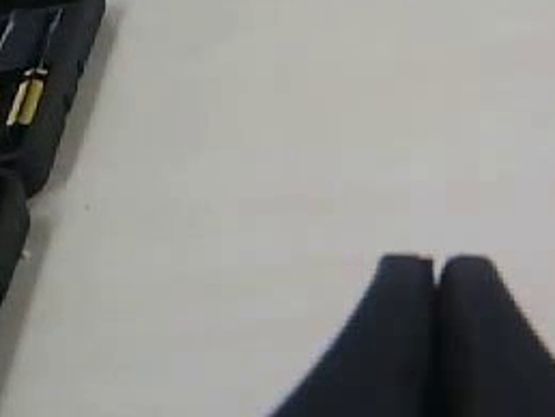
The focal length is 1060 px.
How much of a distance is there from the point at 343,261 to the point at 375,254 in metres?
0.013

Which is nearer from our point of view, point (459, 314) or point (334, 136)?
point (459, 314)

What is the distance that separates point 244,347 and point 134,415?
0.144ft

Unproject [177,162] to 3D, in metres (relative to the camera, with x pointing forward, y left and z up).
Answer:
(0.511, 0.047, 0.022)

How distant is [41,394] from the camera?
0.409m

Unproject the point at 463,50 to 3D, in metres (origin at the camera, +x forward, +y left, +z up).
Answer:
(0.529, -0.094, 0.080)

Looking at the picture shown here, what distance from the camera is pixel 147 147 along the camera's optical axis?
1.732ft

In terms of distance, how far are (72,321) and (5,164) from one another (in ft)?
0.323

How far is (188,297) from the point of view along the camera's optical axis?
1.415 feet

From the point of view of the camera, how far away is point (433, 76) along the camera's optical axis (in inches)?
20.37

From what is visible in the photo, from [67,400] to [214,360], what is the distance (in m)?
0.053

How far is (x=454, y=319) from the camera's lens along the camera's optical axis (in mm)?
99

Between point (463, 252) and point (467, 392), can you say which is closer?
point (467, 392)

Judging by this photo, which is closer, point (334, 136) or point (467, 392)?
point (467, 392)

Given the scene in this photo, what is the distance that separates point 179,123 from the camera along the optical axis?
53.7cm

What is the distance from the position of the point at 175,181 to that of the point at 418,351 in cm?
41.0

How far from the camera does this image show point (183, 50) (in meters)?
0.600

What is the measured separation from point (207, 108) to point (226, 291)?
14.3 cm

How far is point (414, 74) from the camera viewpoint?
52.4 centimetres

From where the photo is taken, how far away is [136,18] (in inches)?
25.57

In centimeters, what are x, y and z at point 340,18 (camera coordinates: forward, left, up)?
(59.0, -3.5, 10.6)
